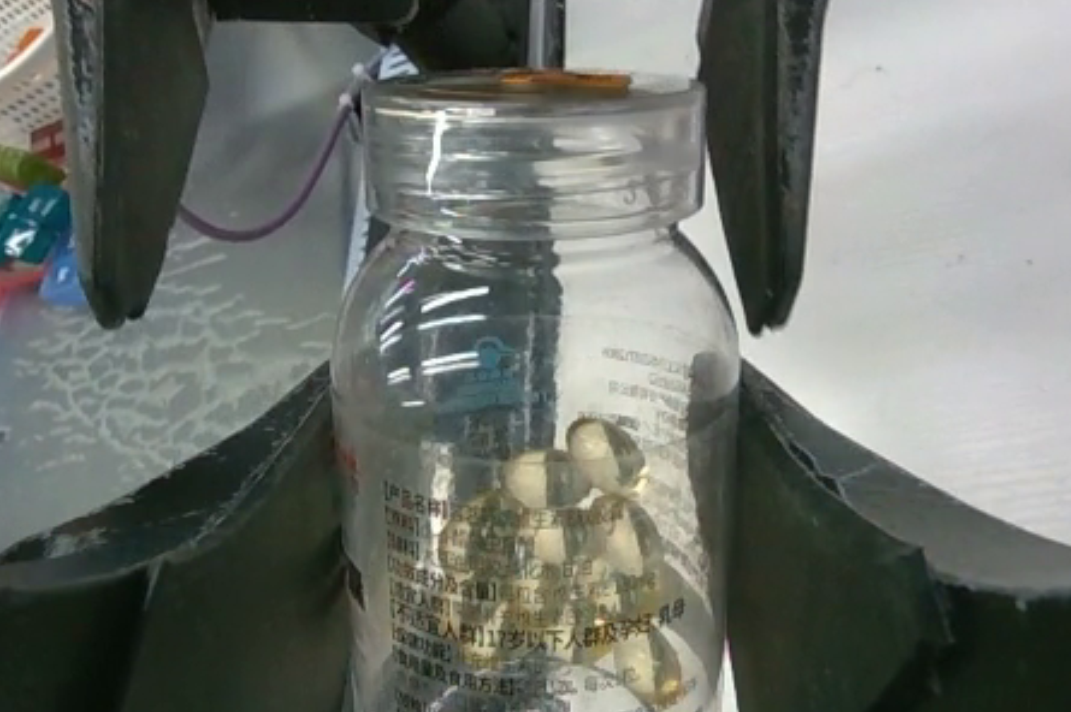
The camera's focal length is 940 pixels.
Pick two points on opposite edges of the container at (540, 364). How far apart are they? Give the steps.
True size ≈ 4.6 cm
Edge pixels: (338, 454), (732, 454)
Apparent size = 732 − 338 = 394 px
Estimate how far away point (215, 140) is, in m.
0.70
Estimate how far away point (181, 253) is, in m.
0.65
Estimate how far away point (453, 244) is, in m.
0.10
